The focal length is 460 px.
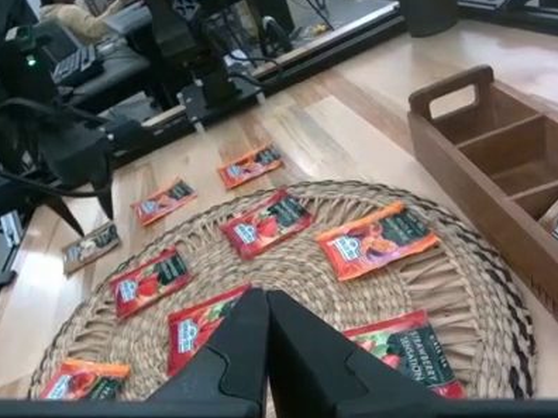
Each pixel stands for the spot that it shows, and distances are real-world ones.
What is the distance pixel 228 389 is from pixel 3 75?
0.443m

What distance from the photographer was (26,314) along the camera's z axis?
46.3 cm

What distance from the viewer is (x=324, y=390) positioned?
0.207ft

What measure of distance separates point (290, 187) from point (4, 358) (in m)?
0.333

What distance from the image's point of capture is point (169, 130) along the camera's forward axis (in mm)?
724

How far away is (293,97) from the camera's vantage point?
697 millimetres

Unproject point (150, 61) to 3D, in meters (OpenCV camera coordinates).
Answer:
(-0.317, -0.362, 1.101)

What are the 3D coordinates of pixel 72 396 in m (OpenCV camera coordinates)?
(-0.157, 0.143, 0.326)

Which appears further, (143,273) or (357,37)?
(357,37)

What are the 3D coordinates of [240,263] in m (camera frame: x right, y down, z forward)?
(-0.035, 0.049, 0.403)

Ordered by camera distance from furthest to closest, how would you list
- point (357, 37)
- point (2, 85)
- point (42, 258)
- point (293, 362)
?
point (357, 37) → point (42, 258) → point (2, 85) → point (293, 362)

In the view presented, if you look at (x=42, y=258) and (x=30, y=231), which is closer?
(x=42, y=258)

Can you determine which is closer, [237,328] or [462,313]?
[237,328]

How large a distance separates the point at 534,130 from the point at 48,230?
587 mm

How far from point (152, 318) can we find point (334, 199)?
198 millimetres

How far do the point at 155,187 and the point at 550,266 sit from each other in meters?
0.470

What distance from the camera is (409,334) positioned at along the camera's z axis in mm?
285

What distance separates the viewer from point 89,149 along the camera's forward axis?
1.373 ft

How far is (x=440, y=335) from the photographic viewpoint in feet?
0.922

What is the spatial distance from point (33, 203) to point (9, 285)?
15.8 cm

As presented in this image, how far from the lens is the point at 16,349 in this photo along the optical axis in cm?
41.7

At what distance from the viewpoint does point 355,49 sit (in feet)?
2.450

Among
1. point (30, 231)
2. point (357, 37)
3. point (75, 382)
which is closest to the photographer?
point (75, 382)
